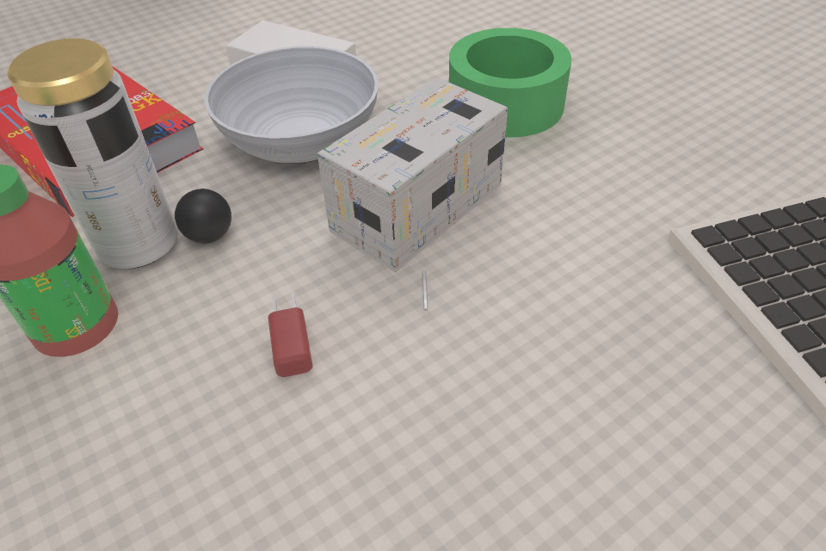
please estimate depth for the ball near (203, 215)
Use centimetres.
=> 47 cm
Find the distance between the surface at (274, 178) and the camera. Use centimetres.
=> 55 cm
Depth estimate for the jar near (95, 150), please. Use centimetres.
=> 40 cm
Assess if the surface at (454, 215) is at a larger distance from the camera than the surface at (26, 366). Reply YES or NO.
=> YES
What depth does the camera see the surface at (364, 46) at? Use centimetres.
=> 70 cm
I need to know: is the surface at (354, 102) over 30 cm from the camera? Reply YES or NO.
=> YES
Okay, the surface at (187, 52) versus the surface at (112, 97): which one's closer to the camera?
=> the surface at (112, 97)
